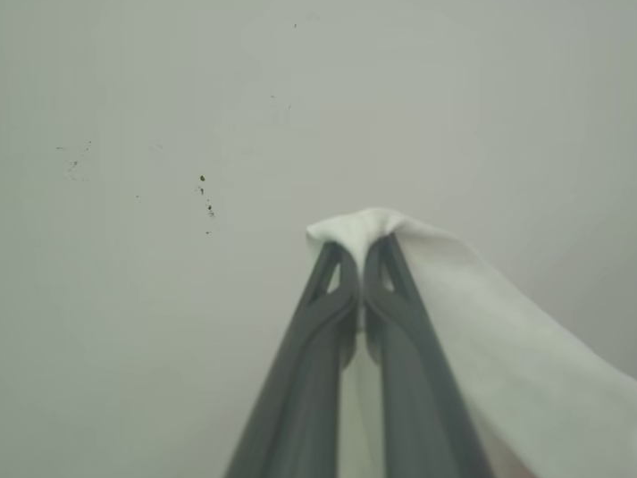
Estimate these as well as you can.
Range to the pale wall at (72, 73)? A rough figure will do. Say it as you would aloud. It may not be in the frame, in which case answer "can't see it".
thirty-nine centimetres
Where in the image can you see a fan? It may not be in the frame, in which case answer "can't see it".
can't see it
